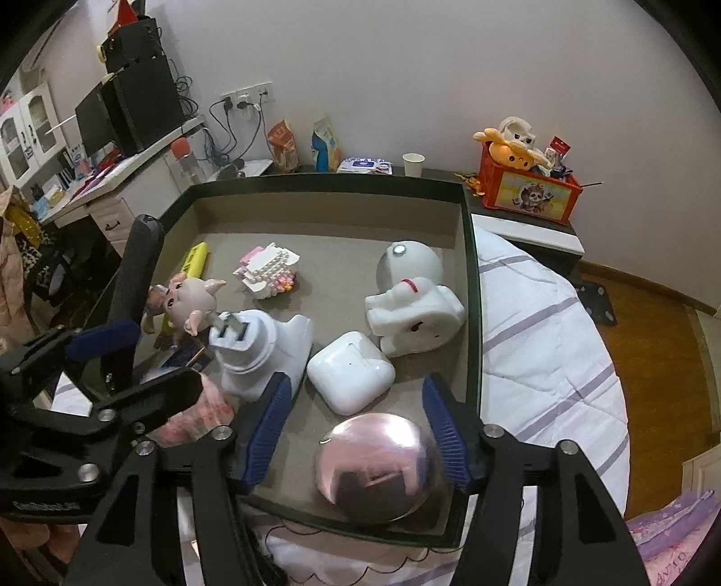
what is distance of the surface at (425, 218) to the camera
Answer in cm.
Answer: roughly 22 cm
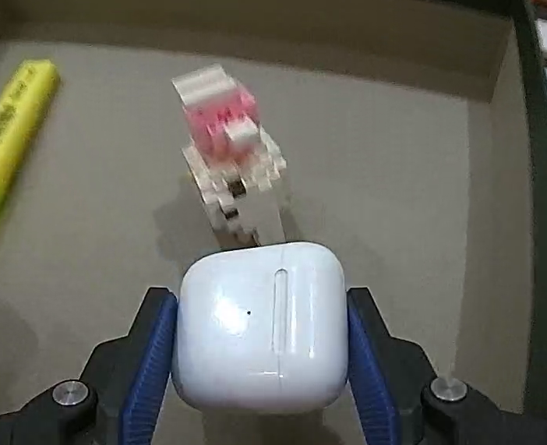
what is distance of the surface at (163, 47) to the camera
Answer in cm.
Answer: roughly 22 cm
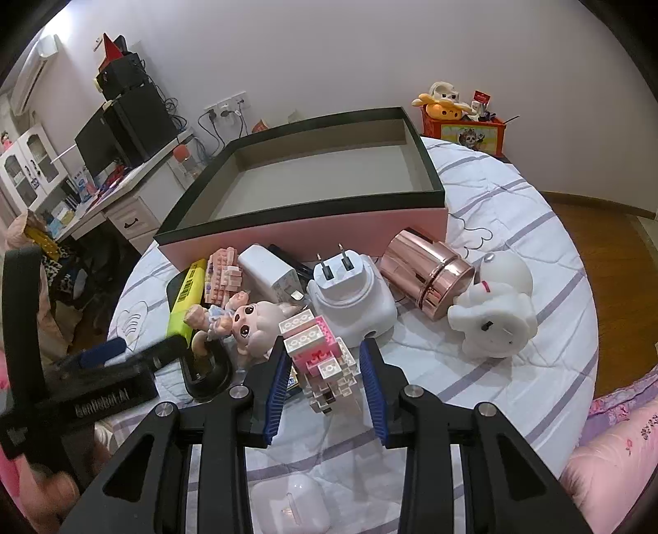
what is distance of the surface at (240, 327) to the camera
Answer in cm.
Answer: roughly 16 cm
